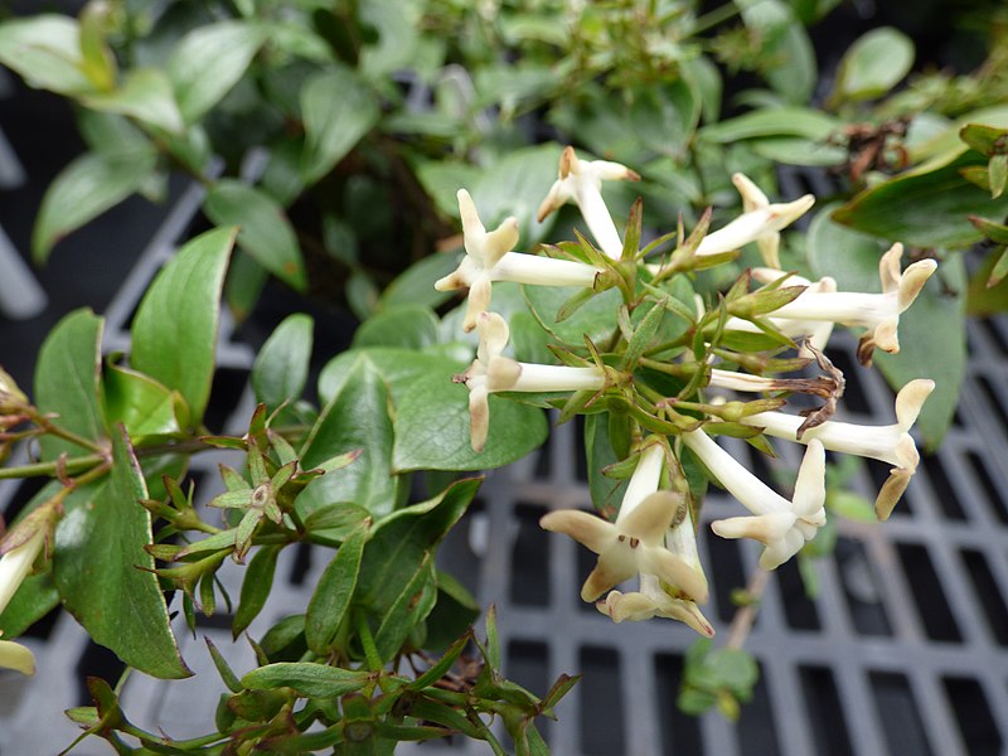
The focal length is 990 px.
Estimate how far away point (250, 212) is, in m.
0.152
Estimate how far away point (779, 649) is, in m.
0.136
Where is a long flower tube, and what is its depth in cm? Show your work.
Pixel: (862, 304)
Endpoints: (728, 326), (935, 269)
Apparent span = √((935 - 728)² + (326 - 269)²) = 215 px
Physical span ≈ 1.9 cm
Depth = focal length × physical span / apparent span = 990 × 1.9 / 215 = 8.7 cm
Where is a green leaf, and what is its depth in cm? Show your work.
Pixel: (116, 571)
Endpoints: (114, 435), (139, 669)
Apparent span = √((139 - 114)² + (669 - 435)²) = 235 px
Physical span ≈ 2.1 cm
Depth = focal length × physical span / apparent span = 990 × 2.1 / 235 = 8.8 cm
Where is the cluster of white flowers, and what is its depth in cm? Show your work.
Pixel: (652, 488)
Endpoints: (459, 204), (882, 518)
Apparent span = √((882 - 459)² + (518 - 204)²) = 527 px
Physical span ≈ 4.3 cm
Depth = focal length × physical span / apparent span = 990 × 4.3 / 527 = 8.1 cm
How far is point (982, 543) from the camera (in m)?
0.147
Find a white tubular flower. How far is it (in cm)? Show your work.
Pixel: (864, 439)
Endpoints: (741, 421), (915, 446)
Apparent span = √((915 - 741)² + (446 - 421)²) = 176 px
Physical span ≈ 1.4 cm
Depth = focal length × physical span / apparent span = 990 × 1.4 / 176 = 7.9 cm
